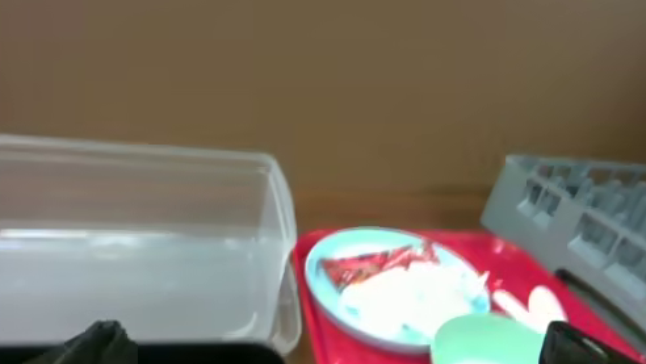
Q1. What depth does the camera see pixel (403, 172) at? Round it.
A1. 26 in

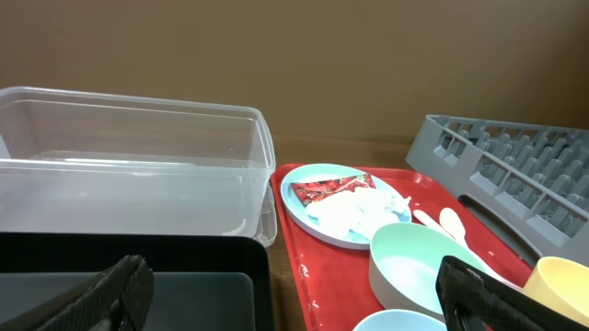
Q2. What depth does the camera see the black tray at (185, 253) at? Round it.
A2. 11 in

